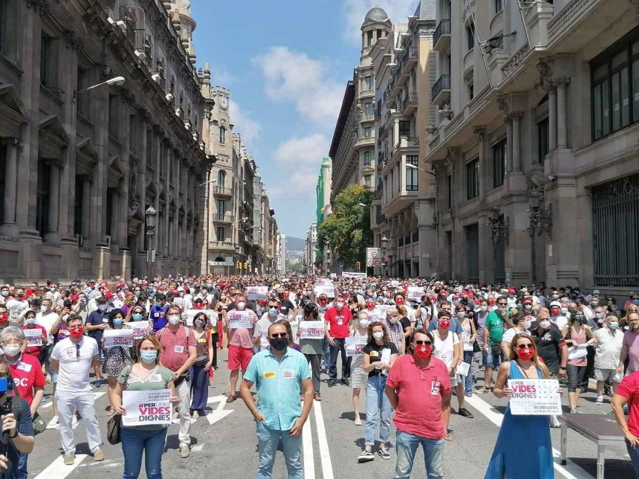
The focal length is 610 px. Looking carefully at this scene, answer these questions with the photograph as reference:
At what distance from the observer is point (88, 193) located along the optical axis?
31970mm

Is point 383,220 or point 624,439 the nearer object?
point 624,439

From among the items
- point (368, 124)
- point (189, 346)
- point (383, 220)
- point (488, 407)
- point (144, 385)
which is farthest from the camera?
point (368, 124)

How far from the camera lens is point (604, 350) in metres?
11.6

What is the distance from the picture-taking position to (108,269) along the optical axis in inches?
1282

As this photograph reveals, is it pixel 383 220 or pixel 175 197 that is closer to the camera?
pixel 175 197

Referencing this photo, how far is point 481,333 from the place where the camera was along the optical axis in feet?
46.7

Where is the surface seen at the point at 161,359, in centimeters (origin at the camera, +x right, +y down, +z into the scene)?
(-235, 178, 896)

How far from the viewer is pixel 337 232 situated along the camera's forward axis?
71780 mm

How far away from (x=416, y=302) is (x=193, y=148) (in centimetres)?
4645

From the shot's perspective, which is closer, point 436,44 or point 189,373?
point 189,373

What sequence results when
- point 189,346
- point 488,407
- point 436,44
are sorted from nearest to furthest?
1. point 189,346
2. point 488,407
3. point 436,44

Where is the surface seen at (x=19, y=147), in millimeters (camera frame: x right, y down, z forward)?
(-11727, -3604, 23288)

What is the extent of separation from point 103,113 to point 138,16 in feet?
37.0

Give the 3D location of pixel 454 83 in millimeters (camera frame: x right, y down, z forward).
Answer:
(8406, -9743, 38639)

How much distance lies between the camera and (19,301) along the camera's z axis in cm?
1504

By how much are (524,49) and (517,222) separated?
23.9 feet

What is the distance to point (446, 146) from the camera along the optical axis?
39.0 m

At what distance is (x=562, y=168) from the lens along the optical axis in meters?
23.3

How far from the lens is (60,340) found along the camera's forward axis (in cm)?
839

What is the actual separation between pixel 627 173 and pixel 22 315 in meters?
18.1

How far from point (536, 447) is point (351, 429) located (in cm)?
431

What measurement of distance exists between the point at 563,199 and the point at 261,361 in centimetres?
1984
